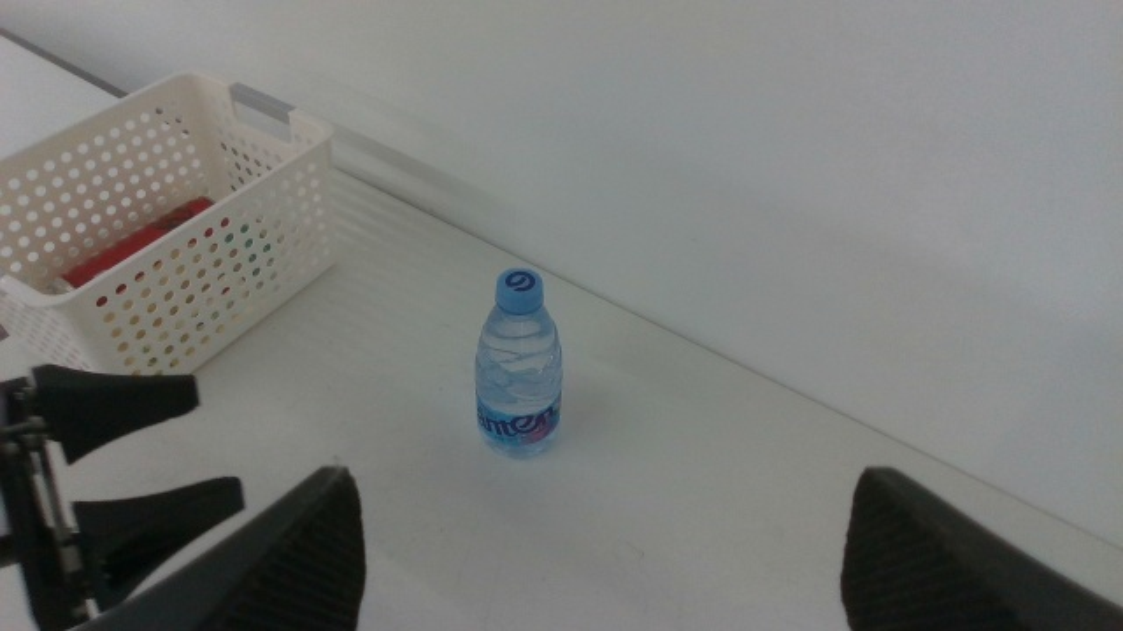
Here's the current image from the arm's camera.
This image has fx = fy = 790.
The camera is 52cm above the table.
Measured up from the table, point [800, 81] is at 27cm.
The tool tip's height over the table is 41cm.
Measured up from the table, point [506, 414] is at 6cm.
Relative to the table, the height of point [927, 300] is 15cm.
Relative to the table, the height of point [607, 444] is 0cm.
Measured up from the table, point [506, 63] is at 20cm.
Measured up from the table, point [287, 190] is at 12cm.
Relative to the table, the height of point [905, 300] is 14cm.
